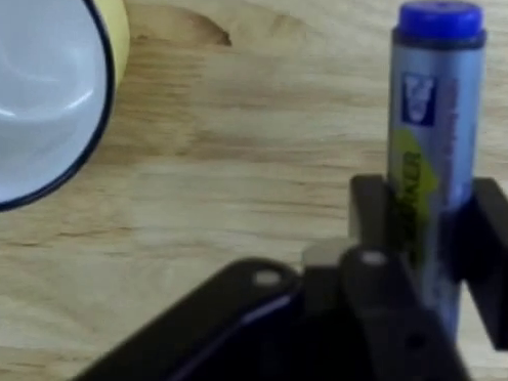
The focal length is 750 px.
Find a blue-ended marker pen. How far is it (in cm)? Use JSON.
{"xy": [434, 155], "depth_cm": 15.4}
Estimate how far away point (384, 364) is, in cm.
9.3
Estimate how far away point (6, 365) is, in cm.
36.4
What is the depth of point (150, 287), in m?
0.357
